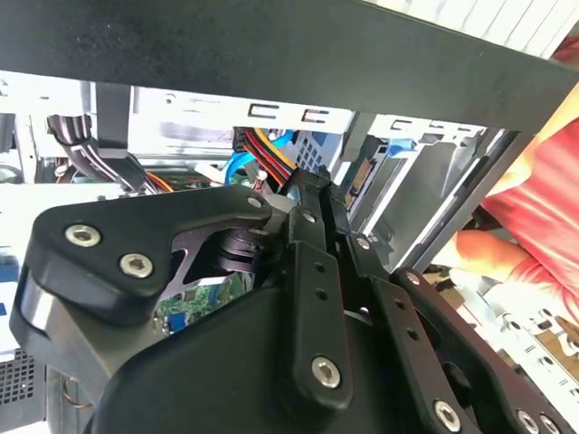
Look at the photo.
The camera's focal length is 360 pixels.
Which of the spot at (267, 226) and the spot at (106, 67) is the camera farther from?
The spot at (267, 226)
Which of the spot at (349, 45) and the spot at (297, 350) is the camera farther from?
The spot at (349, 45)
Estimate the camera's range to the spot at (245, 378).
63mm
Range to the spot at (50, 273)?
65mm
Find the depth of the spot at (83, 372).
64mm
Estimate the distance that separates the spot at (245, 378) and the spot at (106, 67).
84mm
